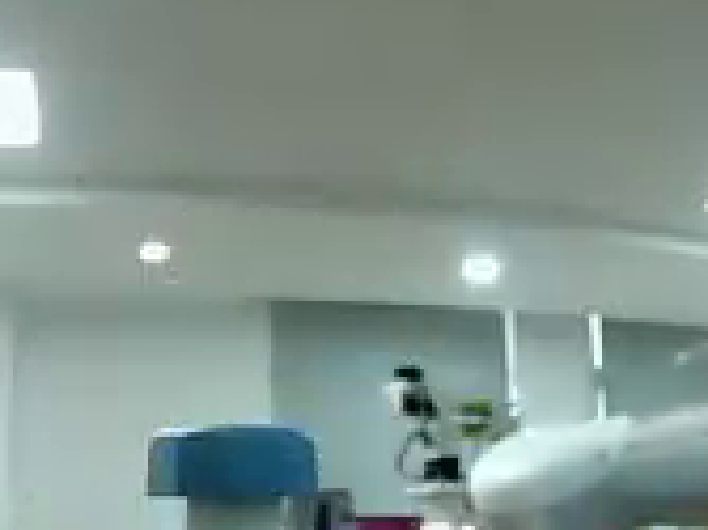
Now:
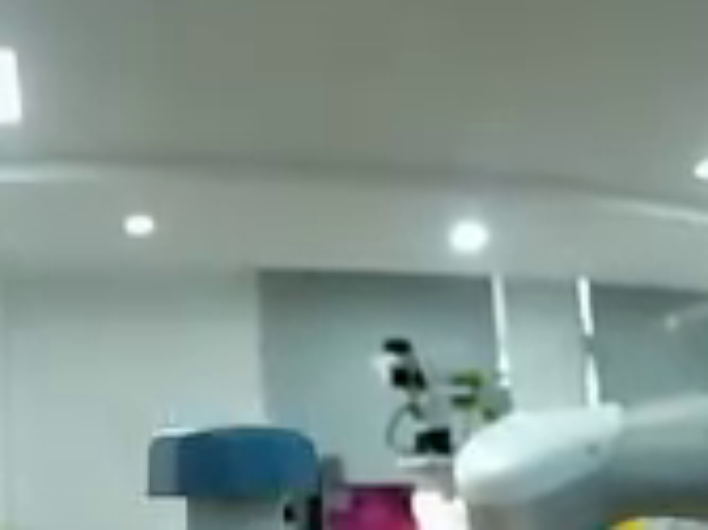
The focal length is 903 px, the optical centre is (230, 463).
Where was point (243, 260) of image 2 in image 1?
[255, 289]
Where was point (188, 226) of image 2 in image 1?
[201, 254]
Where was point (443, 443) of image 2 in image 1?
[452, 469]
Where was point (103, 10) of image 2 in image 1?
[123, 34]
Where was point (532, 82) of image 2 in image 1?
[546, 114]
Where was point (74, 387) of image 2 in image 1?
[85, 412]
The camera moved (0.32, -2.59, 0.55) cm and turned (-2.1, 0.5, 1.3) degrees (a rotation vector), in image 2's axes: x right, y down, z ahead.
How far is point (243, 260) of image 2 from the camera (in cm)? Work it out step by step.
In image 1: (255, 289)
Lens distortion: small
Corrected for the turn = (255, 289) rotated by (2.1, -0.5, -1.3) degrees = (243, 254)
Parallax in y = 254 - 260 = -6 px, too small to triangulate
Depth by eye ≈ 542.2 cm
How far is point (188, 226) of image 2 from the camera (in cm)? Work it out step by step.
In image 1: (201, 254)
Lens distortion: small
Corrected for the turn = (201, 254) rotated by (2.1, -0.5, -1.3) degrees = (188, 220)
Parallax in y = 220 - 226 = -6 px, too small to triangulate
Depth by eye ≈ 461.3 cm
